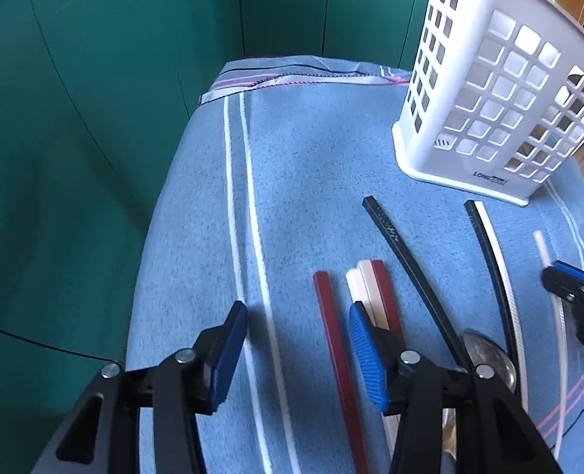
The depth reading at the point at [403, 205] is 16.1 centimeters.
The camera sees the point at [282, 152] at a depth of 17.7 centimeters.
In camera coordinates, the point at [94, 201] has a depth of 39.9 centimeters.
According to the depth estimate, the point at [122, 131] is 44.8 centimeters from the camera.
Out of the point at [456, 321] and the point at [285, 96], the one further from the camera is the point at [285, 96].
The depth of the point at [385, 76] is 23.1 centimeters.
